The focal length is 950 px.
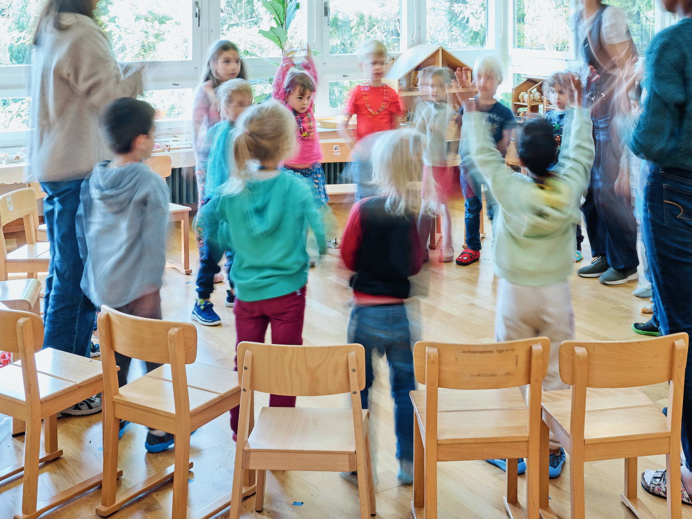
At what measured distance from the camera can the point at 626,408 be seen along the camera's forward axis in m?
2.54

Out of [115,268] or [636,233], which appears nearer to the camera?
[115,268]

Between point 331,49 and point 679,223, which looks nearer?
point 679,223

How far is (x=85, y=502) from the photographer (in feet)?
9.44

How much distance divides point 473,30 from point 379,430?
5574 mm

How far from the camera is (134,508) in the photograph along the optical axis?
2839mm

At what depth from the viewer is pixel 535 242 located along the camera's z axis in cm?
277

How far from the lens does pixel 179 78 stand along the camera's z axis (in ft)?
23.2

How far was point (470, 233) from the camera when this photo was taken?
5.67 metres

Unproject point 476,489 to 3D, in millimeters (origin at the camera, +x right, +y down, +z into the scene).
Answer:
(396, 691, 2898)

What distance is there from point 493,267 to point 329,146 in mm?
1815

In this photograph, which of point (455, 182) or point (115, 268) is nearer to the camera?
point (115, 268)

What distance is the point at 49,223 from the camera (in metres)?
3.37

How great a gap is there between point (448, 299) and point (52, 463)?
2.28m

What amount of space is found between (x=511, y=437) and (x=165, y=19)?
538 centimetres

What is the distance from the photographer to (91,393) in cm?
293

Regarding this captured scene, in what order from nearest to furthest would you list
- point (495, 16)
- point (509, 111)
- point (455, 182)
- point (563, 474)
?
point (563, 474) → point (509, 111) → point (455, 182) → point (495, 16)

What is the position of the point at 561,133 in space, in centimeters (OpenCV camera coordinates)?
(115, -67, 500)

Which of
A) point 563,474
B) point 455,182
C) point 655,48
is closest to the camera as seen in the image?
point 655,48

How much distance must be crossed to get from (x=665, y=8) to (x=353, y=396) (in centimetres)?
137

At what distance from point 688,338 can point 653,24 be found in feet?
16.5

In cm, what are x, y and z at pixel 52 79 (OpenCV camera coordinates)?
(-97, -60, 317)

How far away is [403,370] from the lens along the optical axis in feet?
9.18
